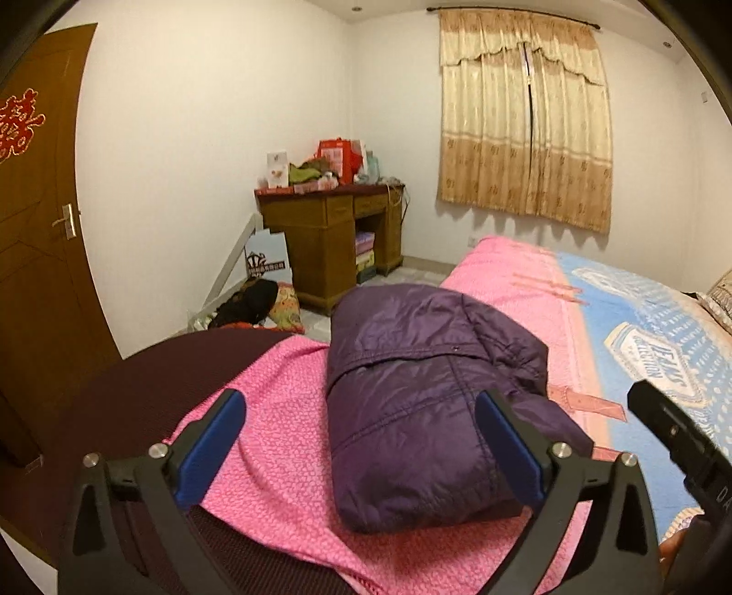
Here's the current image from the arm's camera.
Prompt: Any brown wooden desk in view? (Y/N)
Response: Y

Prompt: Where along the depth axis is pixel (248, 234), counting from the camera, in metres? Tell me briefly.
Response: In camera coordinates, pixel (248, 234) has a depth of 1.682m.

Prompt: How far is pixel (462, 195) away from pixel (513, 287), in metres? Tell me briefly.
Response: From pixel (462, 195) to pixel (513, 287) it is 1.591m.

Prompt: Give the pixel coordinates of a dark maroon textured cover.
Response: (137, 393)

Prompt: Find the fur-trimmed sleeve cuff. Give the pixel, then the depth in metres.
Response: This photo doesn't show any fur-trimmed sleeve cuff.

